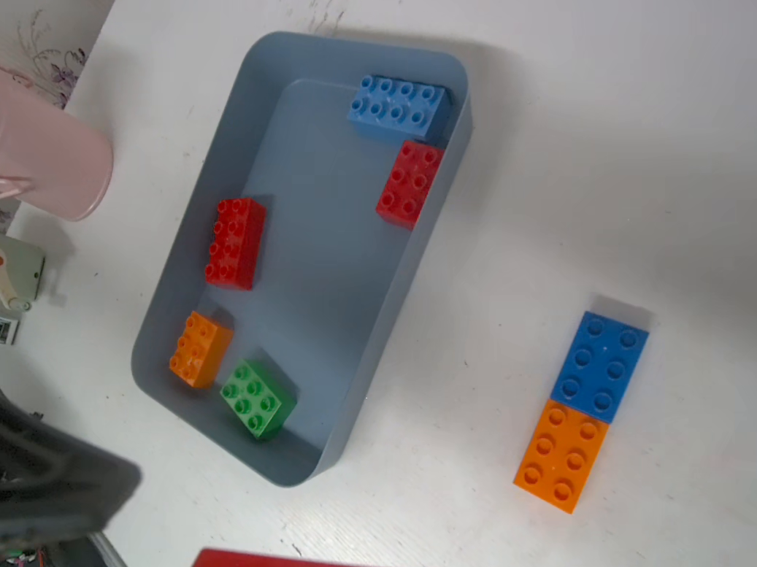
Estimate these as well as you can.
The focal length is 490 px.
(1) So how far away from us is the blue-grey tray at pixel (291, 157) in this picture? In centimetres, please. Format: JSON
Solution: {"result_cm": 38.9}
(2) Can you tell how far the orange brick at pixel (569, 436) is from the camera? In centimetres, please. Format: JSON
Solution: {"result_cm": 25.8}
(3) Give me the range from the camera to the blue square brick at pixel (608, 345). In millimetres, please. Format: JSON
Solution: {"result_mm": 258}
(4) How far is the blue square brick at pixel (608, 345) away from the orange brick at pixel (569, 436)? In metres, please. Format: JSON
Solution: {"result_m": 0.049}
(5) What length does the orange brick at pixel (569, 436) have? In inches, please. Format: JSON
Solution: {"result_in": 1.8}
